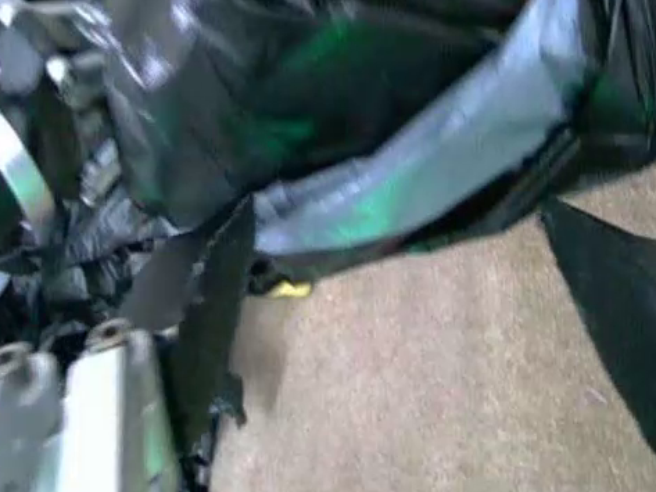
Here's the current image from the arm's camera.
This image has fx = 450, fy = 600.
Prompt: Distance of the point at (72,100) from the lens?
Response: About 22 centimeters.

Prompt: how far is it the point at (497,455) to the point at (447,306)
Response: About 12 centimeters.

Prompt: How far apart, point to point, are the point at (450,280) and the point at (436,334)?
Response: About 4 centimeters.

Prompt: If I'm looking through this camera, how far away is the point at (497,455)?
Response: About 39 centimeters.

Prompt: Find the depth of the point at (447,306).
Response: About 46 centimeters.

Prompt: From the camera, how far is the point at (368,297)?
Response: About 55 centimeters.

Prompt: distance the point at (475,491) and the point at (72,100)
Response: About 38 centimeters.

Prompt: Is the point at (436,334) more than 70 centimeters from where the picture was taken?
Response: No.

